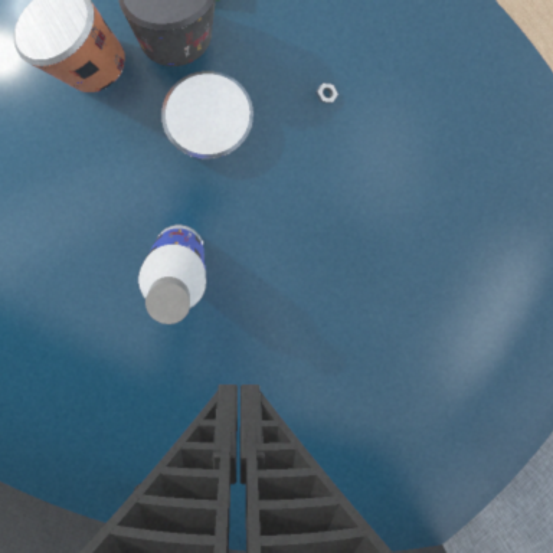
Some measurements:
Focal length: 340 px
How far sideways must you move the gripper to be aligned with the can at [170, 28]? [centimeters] left 5.0 centimeters
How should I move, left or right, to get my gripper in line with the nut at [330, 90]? right
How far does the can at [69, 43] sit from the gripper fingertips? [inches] 9.6 inches
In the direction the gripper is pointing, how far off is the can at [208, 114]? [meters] 0.239 meters
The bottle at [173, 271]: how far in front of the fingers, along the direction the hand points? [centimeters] 14.3 centimeters
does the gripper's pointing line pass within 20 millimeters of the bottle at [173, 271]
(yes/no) no
